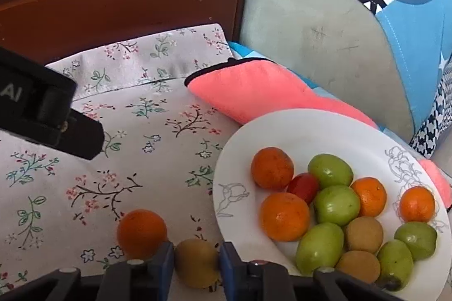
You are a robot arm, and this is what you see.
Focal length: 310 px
The side of the image the matte tan round fruit at (195, 257) must move toward to reach the orange at (285, 212) is the right.
toward the orange at (285, 212), the camera-relative depth direction for the white plate at (305, 134): closer
Camera depth of the pink towel at (245, 89) relative to the orange at (285, 212): farther.
the pink towel at (245, 89) is the destination; in depth from the camera, the matte tan round fruit at (195, 257) goes farther
Moving the matte tan round fruit at (195, 257) over to the white plate at (305, 134) requires a horizontal shift in the frame to the right.
